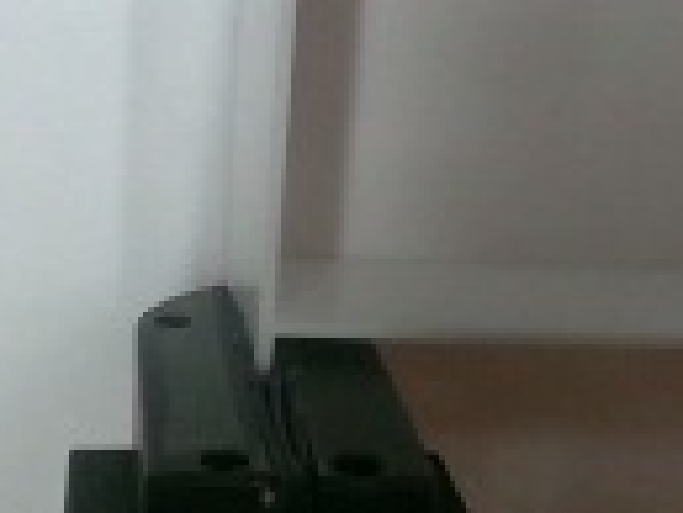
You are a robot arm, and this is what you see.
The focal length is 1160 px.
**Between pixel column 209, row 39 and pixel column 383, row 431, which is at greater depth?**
pixel column 209, row 39

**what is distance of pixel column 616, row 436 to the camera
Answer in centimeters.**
19.3 centimetres

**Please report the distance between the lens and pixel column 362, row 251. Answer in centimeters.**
18.3 centimetres

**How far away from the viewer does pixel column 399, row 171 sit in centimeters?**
18.2 centimetres

